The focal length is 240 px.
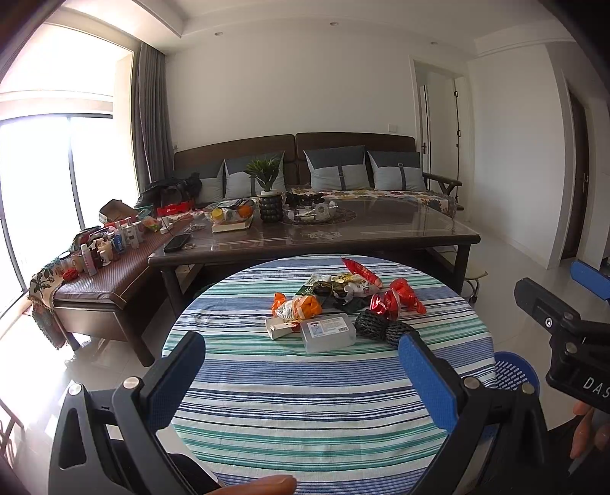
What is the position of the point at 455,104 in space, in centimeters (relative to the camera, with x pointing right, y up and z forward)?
(207.4, 212.9, 208.3)

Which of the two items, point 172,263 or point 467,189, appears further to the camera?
point 467,189

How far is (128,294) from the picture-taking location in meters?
0.729

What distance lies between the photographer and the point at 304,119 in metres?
2.034

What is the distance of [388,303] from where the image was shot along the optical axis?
0.404 metres

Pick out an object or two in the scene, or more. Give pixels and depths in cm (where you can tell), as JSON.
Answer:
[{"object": "orange wrapper", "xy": [297, 307], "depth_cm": 42.4}, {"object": "brown sofa", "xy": [342, 141], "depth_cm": 206.5}, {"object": "small white carton", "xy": [280, 328], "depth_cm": 39.4}, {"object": "crumpled red foil wrapper", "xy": [398, 299]}, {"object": "dark glass-topped coffee table", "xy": [381, 236]}, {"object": "clear plastic box", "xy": [328, 334]}]

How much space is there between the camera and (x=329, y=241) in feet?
2.473

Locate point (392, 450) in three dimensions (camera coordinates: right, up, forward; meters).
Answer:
(0.113, -0.231, 0.203)

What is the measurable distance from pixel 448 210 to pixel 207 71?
9.051ft

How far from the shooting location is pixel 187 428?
23.8cm

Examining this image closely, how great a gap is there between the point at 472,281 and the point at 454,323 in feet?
3.421

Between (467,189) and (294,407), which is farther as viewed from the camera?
(467,189)

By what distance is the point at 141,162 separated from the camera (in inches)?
68.00

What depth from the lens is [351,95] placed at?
1.918 m

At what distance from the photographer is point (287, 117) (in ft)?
6.628

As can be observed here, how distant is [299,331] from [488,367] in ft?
1.201

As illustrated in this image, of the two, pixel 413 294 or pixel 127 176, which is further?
pixel 127 176

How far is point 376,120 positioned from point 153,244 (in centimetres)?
231.7
